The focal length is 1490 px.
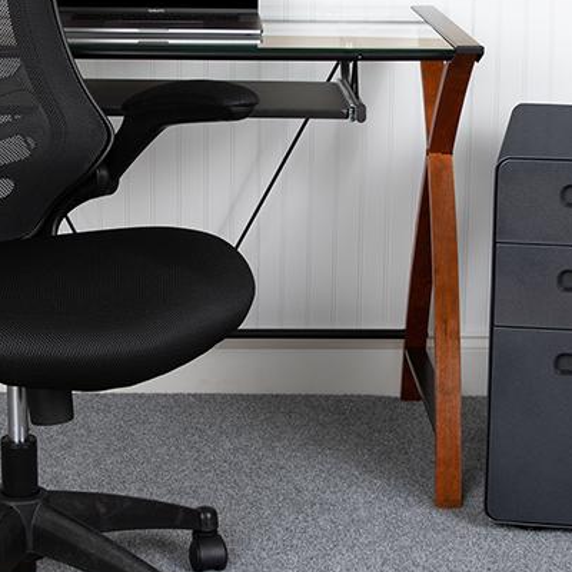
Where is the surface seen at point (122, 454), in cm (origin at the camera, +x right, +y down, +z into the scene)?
(-29, 30, 264)

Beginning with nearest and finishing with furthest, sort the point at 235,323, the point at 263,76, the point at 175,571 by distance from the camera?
the point at 235,323, the point at 175,571, the point at 263,76

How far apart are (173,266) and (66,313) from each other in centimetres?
23

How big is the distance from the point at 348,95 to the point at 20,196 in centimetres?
65

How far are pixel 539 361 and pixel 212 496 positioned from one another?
593 mm

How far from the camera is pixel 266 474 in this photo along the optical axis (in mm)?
2564

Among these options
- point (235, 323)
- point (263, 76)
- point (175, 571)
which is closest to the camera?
point (235, 323)

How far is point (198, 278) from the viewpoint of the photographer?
1891mm

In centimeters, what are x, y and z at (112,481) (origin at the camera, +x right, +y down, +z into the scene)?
(-30, 33, 252)

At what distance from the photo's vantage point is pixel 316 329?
2994mm

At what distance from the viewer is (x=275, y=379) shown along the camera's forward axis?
3.00 meters

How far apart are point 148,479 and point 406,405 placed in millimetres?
622

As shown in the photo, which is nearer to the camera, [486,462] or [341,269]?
[486,462]

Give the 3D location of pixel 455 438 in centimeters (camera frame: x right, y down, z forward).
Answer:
(27, 25, 242)

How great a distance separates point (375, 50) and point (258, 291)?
0.88 metres

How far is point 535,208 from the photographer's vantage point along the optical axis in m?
2.24

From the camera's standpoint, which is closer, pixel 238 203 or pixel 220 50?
pixel 220 50

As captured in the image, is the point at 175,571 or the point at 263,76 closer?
the point at 175,571

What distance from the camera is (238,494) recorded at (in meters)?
2.47

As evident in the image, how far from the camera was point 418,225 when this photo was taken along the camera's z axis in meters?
2.76

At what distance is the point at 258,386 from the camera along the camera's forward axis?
300 cm

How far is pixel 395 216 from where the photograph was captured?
2.95m

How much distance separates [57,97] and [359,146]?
3.03 feet
